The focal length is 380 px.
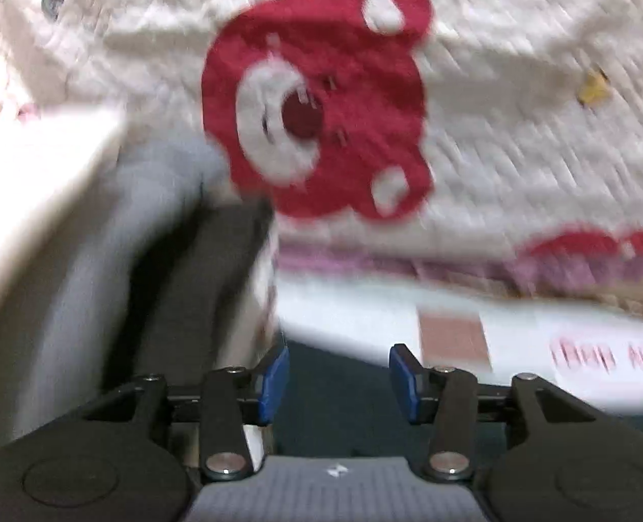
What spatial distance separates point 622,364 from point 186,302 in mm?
435

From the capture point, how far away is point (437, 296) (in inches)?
14.77

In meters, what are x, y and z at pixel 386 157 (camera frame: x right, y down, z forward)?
(0.056, -0.091, 0.322)

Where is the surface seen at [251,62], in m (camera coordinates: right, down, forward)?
(-0.060, -0.168, 0.287)

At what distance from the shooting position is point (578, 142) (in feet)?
0.931

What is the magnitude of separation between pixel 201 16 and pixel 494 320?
1.311ft

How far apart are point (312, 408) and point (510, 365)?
0.189 metres

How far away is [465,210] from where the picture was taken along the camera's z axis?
0.342 meters

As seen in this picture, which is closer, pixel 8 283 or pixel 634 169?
pixel 8 283

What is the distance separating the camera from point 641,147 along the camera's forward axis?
0.267 metres

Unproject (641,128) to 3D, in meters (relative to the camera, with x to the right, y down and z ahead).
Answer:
(0.313, -0.132, 0.257)

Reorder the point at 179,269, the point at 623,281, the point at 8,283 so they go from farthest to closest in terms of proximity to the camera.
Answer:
the point at 623,281 → the point at 179,269 → the point at 8,283

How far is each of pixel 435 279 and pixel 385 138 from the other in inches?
6.34

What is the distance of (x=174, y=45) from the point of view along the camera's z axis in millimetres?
284

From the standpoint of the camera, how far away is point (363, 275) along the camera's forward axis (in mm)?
387

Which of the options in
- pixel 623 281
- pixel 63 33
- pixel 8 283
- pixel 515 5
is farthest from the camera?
pixel 623 281

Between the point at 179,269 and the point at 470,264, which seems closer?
the point at 179,269

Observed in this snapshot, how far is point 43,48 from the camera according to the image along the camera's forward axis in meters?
0.286

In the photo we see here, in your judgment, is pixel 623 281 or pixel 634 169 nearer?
pixel 634 169

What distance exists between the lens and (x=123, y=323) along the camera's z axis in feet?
0.490

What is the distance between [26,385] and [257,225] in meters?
0.149

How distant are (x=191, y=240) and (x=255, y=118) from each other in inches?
6.72

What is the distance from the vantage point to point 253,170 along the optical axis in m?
0.346
